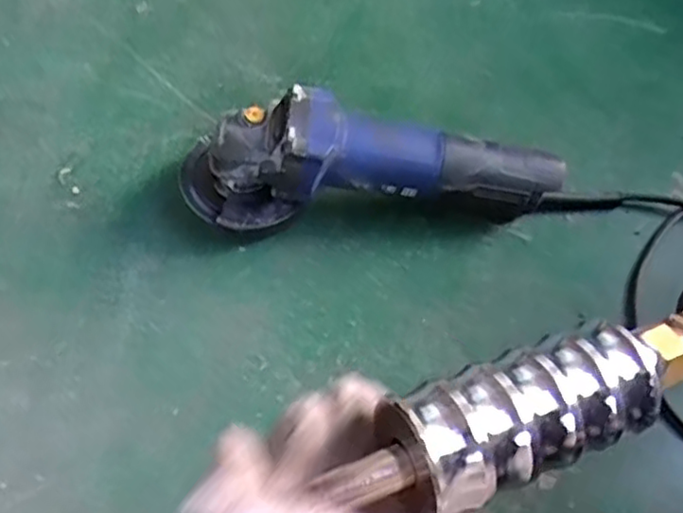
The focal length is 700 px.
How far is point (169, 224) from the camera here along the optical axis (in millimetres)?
571

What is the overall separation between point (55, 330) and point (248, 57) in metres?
0.307

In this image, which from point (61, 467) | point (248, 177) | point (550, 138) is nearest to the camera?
point (61, 467)

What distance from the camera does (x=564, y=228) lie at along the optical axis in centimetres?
57.3

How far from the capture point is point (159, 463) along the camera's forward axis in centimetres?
46.8

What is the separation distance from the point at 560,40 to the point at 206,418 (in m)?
0.484

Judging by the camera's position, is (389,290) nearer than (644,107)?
Yes

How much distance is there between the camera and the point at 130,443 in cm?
47.5

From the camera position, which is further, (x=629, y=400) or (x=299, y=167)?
(x=299, y=167)

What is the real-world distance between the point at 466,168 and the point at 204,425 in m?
0.267

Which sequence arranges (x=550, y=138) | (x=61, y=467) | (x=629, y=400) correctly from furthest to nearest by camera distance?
1. (x=550, y=138)
2. (x=61, y=467)
3. (x=629, y=400)

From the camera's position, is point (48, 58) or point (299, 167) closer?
point (299, 167)

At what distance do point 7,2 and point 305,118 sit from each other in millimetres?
394

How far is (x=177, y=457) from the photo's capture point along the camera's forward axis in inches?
18.49

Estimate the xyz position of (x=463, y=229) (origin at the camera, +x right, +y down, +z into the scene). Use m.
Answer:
(0.099, -0.022, 0.572)

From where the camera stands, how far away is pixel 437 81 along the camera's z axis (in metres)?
0.650

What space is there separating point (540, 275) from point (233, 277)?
24.0cm

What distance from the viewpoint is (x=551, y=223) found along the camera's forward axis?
578 mm

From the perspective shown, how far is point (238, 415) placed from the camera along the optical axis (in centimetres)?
48.9

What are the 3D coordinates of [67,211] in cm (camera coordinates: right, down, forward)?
(-22.4, -3.7, 57.2)

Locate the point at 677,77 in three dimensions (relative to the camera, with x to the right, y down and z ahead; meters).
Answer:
(0.310, -0.165, 0.644)

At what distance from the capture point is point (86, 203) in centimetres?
57.6

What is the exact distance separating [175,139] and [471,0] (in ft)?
1.084
